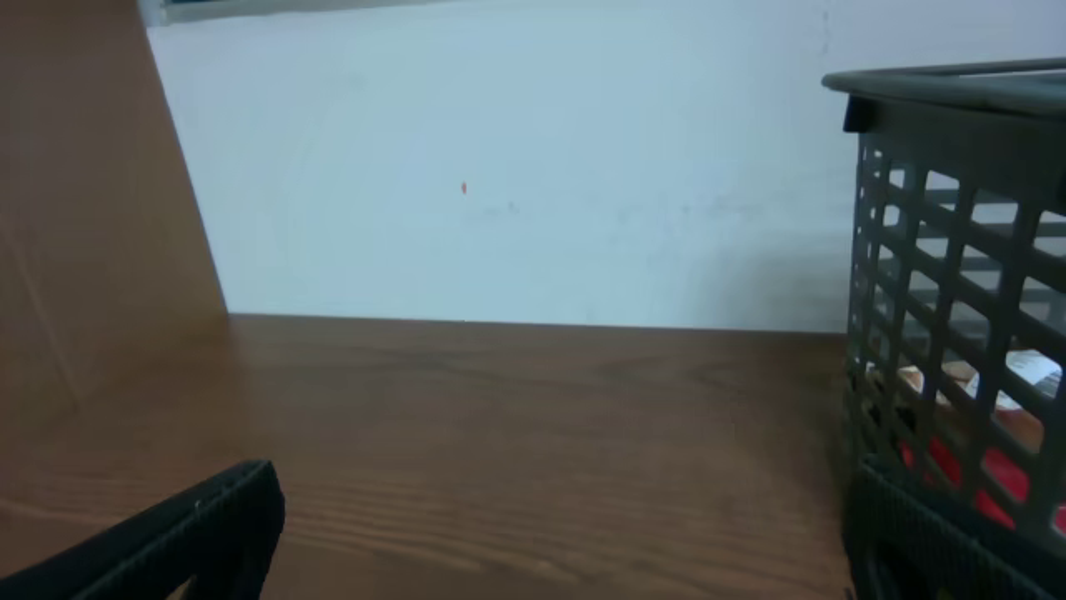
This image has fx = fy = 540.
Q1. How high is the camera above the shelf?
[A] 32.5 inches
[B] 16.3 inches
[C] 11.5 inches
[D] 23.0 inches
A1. C

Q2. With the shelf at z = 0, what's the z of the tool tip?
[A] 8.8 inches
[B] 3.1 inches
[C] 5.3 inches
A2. A

